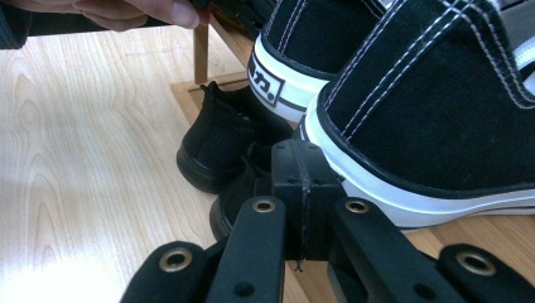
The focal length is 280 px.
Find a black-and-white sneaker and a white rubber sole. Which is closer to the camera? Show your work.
Black-and-white sneaker: at (418, 123), depth ≈ 11.3 cm
White rubber sole: at (284, 87), depth ≈ 14.2 cm
Comparison: 11.3 < 14.2
Answer: black-and-white sneaker
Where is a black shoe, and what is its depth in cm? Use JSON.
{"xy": [235, 123], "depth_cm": 25.7}
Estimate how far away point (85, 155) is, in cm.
32.7
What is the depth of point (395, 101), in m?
0.112
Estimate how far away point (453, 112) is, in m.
0.109
